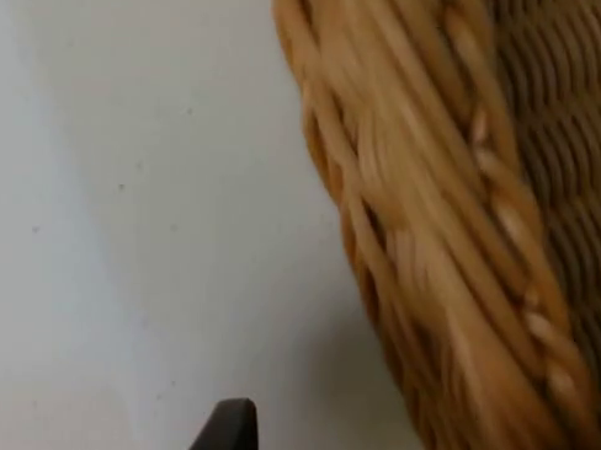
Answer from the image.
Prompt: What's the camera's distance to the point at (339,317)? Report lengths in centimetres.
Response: 17.4 cm

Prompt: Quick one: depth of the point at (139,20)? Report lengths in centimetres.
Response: 15.6 cm

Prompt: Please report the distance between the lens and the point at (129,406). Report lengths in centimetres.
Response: 14.7 cm

